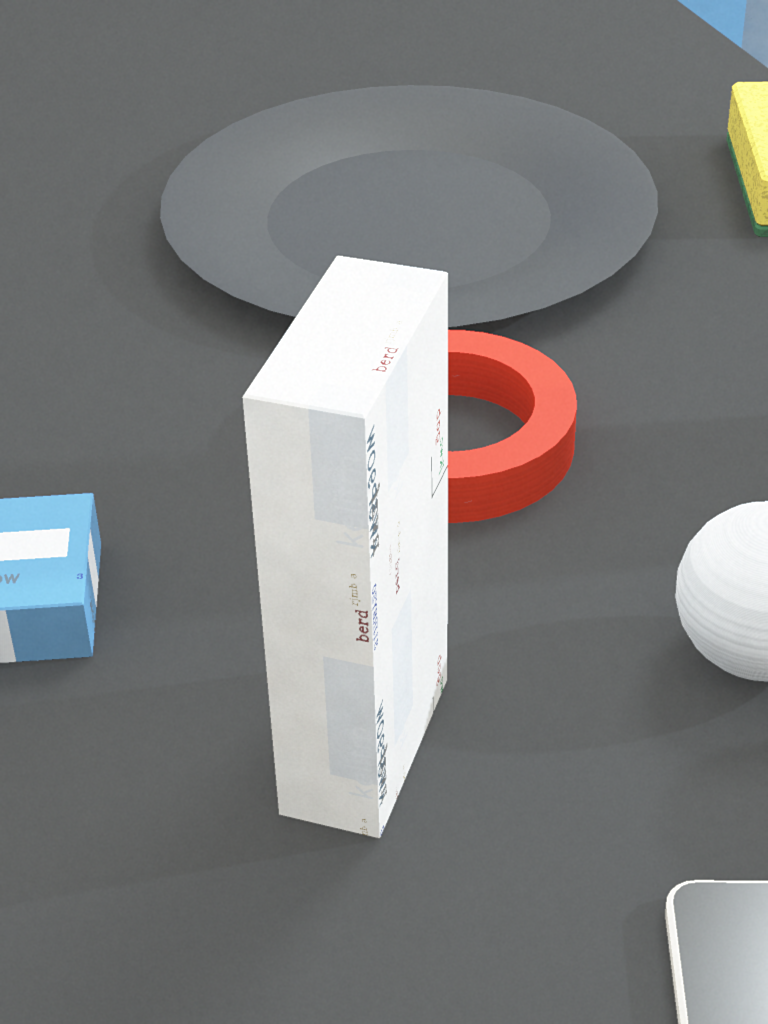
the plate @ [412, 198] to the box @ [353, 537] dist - 0.465 metres.
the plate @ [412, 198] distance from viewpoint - 0.960 metres.
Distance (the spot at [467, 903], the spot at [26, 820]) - 0.159 metres.
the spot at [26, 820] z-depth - 0.625 metres.
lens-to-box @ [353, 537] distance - 0.531 metres.
